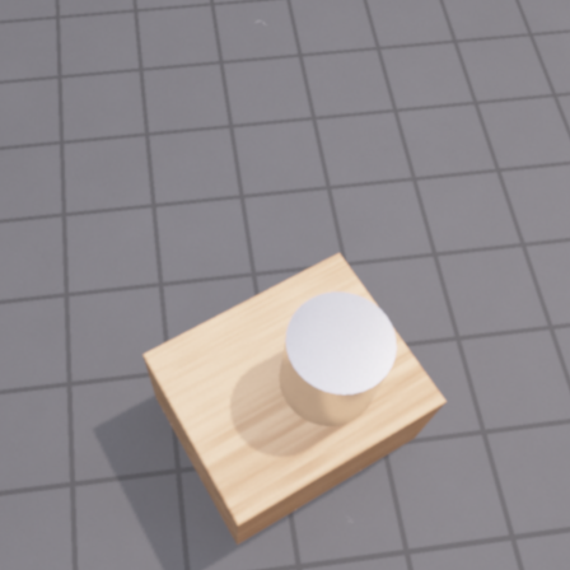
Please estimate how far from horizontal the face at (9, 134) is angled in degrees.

0 deg

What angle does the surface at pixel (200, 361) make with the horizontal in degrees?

0 deg

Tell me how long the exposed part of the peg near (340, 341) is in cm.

3cm

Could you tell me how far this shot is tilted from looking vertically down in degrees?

27 deg

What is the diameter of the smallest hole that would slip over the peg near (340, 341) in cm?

3cm

